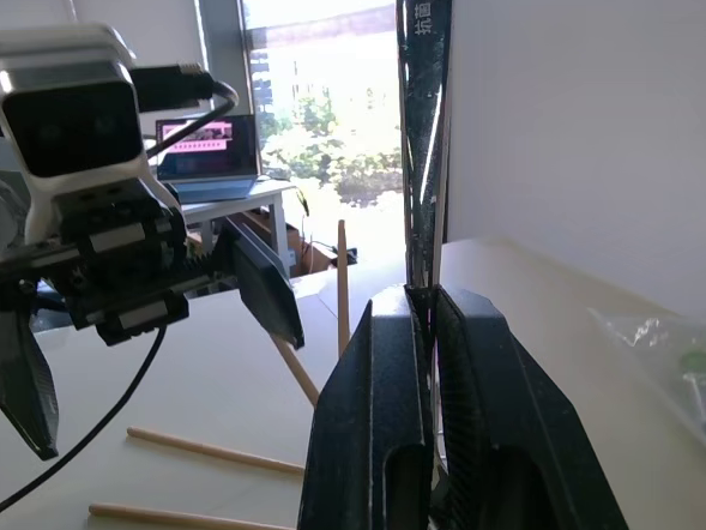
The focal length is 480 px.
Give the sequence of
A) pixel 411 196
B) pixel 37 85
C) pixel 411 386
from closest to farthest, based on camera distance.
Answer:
pixel 411 386 → pixel 411 196 → pixel 37 85

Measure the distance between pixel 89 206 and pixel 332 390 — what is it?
0.150 metres

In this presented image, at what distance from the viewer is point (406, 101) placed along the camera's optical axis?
8.7cm

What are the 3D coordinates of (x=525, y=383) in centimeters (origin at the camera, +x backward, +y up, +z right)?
(-6.6, -1.6, 2.4)

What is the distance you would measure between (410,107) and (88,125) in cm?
12.5

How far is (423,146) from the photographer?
3.44 inches

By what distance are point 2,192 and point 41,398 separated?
136mm

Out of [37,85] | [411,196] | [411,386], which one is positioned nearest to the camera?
[411,386]

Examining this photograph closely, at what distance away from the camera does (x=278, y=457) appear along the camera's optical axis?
1.339ft

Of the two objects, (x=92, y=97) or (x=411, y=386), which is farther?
(x=92, y=97)

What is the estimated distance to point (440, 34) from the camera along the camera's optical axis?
0.275 feet

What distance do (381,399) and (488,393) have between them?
14 mm

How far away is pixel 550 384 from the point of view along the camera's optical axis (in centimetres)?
6.6

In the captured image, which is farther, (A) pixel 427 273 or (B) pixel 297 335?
(B) pixel 297 335

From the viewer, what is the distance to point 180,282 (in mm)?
196

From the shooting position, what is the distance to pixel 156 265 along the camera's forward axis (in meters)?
0.188

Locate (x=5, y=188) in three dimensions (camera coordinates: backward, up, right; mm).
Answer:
(-219, 36, -163)

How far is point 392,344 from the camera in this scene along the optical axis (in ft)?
0.239

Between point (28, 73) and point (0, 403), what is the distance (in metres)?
0.098

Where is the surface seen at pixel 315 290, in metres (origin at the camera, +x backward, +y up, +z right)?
(-0.703, -0.039, -0.055)

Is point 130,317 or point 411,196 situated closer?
point 411,196

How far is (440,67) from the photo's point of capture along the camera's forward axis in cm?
8.4

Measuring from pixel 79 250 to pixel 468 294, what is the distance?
0.144 meters
